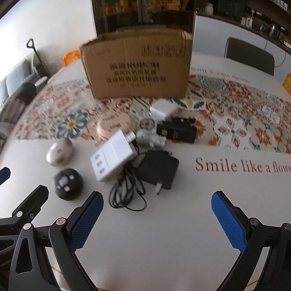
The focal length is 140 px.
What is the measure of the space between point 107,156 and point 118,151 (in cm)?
2.3

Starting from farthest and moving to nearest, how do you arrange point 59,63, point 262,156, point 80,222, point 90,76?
point 59,63
point 90,76
point 262,156
point 80,222

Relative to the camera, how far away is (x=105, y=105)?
321mm

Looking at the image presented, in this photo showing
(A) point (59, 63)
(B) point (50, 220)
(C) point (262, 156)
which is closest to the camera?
(B) point (50, 220)

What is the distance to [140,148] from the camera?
0.237 m

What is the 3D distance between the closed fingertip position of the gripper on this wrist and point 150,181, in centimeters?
6.7

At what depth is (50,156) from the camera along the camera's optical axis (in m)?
0.217

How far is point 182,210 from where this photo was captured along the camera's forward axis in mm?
176

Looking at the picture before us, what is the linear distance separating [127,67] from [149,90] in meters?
0.078

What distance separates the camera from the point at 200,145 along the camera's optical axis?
9.29 inches

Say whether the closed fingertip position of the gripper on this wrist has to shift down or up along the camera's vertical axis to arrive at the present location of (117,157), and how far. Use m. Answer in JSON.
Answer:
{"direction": "up", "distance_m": 0.028}

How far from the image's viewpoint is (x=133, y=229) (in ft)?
0.547

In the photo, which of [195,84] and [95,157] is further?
[195,84]

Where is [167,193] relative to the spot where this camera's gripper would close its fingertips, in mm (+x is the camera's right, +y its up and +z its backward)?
(21, -26, -68)

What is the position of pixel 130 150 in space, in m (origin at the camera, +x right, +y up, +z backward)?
(-0.020, -0.006, -0.186)

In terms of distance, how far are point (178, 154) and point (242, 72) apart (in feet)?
1.793

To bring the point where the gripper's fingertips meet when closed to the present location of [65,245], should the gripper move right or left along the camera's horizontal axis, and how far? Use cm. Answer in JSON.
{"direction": "left", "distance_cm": 5.4}

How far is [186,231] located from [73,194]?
0.577ft

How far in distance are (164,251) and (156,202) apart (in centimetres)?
7.4

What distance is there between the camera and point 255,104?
0.305 meters

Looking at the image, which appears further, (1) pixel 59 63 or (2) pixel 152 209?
(1) pixel 59 63

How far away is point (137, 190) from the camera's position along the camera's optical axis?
7.40 inches

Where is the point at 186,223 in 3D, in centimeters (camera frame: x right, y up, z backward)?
(5.6, -10.9, -16.5)

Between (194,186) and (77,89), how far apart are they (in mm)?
437

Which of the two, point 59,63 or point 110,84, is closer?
point 110,84

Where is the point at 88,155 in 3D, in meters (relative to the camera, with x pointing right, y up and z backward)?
(-0.106, -0.018, -0.242)

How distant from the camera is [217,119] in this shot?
0.270m
